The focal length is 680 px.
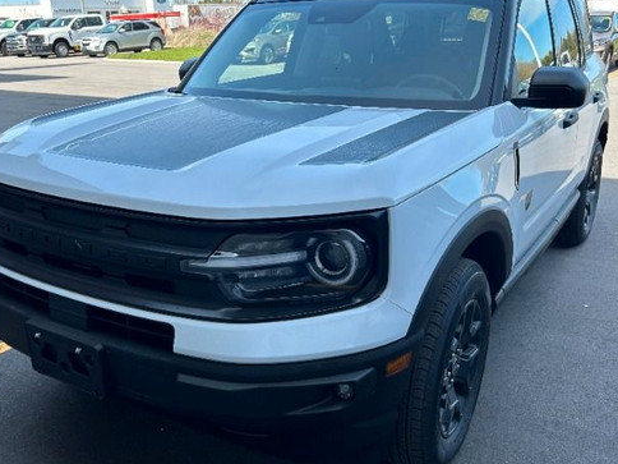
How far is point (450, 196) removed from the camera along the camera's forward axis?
2372mm

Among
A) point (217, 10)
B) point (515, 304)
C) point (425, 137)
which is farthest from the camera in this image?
point (217, 10)

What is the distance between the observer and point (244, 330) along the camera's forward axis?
1.98m

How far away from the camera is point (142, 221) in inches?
81.9

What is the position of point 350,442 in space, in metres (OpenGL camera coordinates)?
(0.13, -0.67, -2.14)

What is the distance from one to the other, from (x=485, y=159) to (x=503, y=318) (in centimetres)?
176

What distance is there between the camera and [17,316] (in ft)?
7.99

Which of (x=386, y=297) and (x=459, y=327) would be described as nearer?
(x=386, y=297)

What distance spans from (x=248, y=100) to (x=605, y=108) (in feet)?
11.4

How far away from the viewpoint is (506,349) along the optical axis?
3758 millimetres

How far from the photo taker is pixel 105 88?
57.4 feet

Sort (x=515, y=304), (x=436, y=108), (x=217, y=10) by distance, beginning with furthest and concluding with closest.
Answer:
1. (x=217, y=10)
2. (x=515, y=304)
3. (x=436, y=108)

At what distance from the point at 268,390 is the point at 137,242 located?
616mm

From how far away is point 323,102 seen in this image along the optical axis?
317cm

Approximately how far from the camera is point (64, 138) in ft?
8.49

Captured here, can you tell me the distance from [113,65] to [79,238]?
84.6 ft

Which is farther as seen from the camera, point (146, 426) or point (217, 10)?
point (217, 10)

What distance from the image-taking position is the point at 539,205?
360 centimetres

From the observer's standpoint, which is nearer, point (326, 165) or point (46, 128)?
point (326, 165)

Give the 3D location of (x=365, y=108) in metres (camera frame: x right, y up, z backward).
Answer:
(0.25, 0.55, -3.02)

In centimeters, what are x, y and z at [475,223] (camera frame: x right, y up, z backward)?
(63, 3, -256)

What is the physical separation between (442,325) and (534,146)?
53.9 inches

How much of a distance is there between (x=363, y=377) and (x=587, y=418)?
63.1 inches
